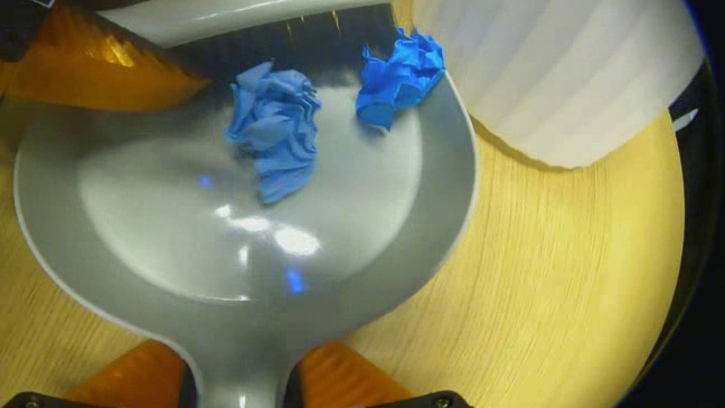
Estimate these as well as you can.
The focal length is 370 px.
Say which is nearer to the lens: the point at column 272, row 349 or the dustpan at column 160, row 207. The point at column 272, row 349 is closer to the camera.
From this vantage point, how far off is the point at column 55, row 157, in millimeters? About 118 mm.
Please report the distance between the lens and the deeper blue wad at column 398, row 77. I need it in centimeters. 16 cm.
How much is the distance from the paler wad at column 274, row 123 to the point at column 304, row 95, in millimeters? They're about 21 mm apart.
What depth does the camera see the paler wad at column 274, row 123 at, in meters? Its depth is about 0.15 m.
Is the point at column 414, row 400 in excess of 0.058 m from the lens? Yes
